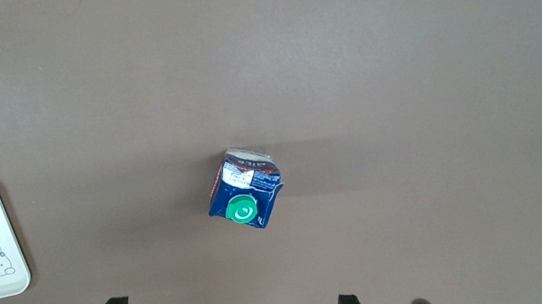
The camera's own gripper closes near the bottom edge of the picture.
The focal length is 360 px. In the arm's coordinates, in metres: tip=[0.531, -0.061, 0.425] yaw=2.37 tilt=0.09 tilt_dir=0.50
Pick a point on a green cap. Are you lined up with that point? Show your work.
Green cap: at (241, 208)
Spot straight below the gripper: (250, 185)
Gap right in the image ≈ -0.010 m
Gap up in the image ≈ -0.025 m
Image right, in the arm's axes = (cos(yaw), sin(yaw)) = (cos(2.37), sin(2.37)) = (-0.717, 0.697)
Image up, in the arm's axes = (-sin(yaw), cos(yaw)) = (-0.697, -0.717)
Move = gap right · image right + gap up · image up = -0.010 · (-0.717, 0.697) + (-0.025) · (-0.697, -0.717) = (0.025, 0.011) m
Target = tip + move = (0.531, -0.061) + (0.025, 0.011) = (0.556, -0.050) m
Length of the move = √(0.025² + 0.011²) = 0.027 m
Lined up (within 0.02 m)? 0.027 ≥ 0.02, so no
